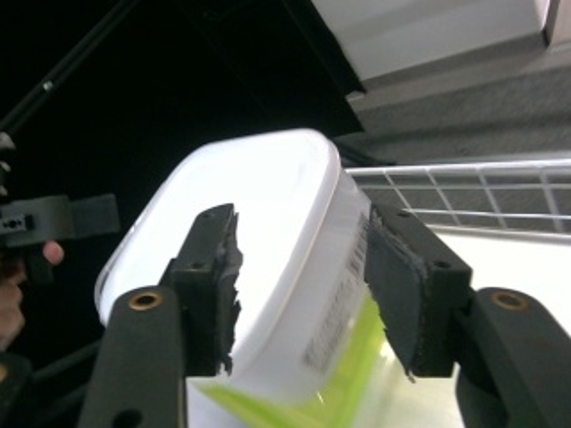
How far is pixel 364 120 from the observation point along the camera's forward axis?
1.83 metres

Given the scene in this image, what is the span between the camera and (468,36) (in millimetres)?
1504

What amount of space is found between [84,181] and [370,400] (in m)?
1.09

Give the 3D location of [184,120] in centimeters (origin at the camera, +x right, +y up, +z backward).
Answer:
(-34.4, 31.9, -130.7)

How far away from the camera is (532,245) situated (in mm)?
202

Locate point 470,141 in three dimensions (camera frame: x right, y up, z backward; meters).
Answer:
(0.656, 0.257, -1.405)

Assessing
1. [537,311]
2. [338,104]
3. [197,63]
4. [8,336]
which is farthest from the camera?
[338,104]

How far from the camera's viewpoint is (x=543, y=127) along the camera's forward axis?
1272mm

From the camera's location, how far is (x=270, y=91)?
1.60 m

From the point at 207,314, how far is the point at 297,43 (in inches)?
58.78

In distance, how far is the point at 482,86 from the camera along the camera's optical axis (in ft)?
5.01

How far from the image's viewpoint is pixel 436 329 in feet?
0.24

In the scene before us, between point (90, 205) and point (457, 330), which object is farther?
point (90, 205)

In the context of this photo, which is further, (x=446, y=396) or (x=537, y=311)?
(x=446, y=396)

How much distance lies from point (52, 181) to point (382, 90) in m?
1.49

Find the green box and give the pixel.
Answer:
(338, 375)

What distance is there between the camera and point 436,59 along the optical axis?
1.66 metres

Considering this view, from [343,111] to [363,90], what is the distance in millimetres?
365

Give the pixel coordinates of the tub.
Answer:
(284,248)
